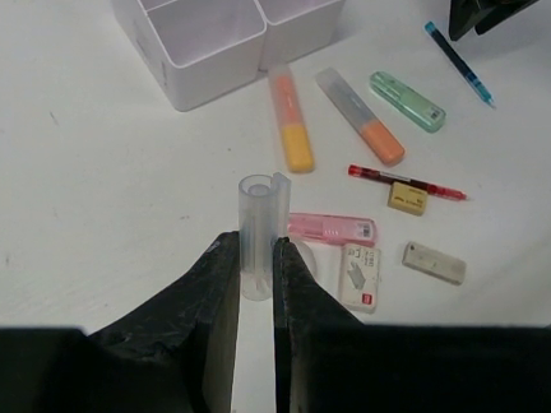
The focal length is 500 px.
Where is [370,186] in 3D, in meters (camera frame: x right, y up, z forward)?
(0.089, 0.019, 0.468)

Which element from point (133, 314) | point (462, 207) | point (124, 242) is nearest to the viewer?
point (133, 314)

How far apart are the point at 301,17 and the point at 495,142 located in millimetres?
235

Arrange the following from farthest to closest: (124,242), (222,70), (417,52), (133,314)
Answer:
(417,52), (222,70), (124,242), (133,314)

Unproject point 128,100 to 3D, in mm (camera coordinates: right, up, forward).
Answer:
(-138, 100, 467)

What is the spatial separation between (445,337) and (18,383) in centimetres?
2.8

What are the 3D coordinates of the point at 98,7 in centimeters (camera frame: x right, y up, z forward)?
(-18.0, 20.4, 50.3)

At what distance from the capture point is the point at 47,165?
43.2cm

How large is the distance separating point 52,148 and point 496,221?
413 mm

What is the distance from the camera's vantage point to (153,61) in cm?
44.6

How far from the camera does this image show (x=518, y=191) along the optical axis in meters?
0.490

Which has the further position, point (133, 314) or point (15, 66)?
point (15, 66)

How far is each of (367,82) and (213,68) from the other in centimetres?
17.0

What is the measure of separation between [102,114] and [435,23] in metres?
0.375

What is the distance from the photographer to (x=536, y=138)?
0.518 metres

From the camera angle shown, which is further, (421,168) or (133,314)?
(421,168)

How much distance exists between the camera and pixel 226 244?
135mm

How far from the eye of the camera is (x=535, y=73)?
0.553 meters

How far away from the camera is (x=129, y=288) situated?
1.319 feet

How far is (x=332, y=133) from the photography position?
484mm

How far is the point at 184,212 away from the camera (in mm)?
433

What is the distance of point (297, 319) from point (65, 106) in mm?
433

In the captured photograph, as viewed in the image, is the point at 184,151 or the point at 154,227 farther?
the point at 184,151
